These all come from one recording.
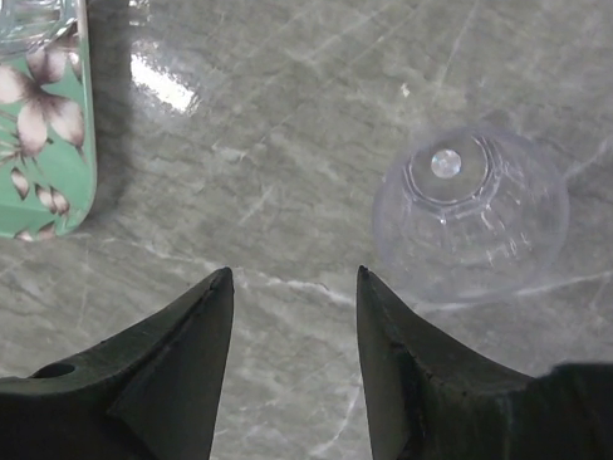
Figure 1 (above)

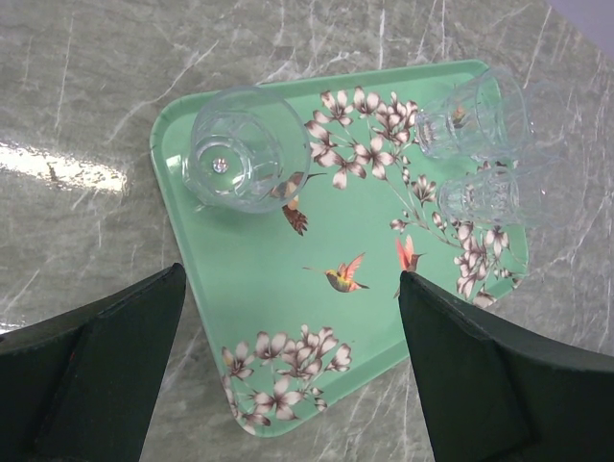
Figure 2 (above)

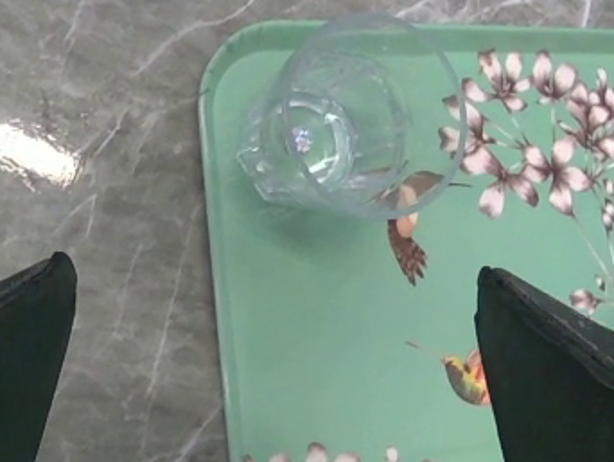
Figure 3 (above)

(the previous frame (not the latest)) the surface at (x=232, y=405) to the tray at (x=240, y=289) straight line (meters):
0.098
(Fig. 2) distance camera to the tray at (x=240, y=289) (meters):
0.337
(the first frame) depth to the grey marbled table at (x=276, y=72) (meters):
0.224
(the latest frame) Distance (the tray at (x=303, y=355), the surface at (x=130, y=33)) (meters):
0.181
